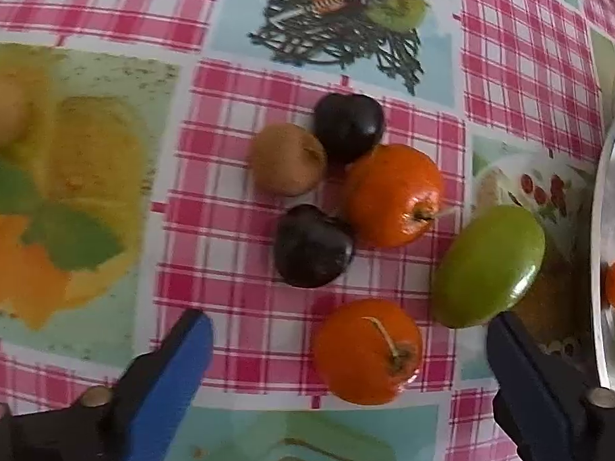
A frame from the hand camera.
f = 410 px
The distance between the lens and the green fruit near (492, 262) is 14.3 centimeters.
The breadth of the small tan fruit near (287, 158) is about 2.6 centimeters.
The straight-line distance between the tabletop fruit near (367, 349) and the green fruit near (492, 262) is 5.8 centimeters.
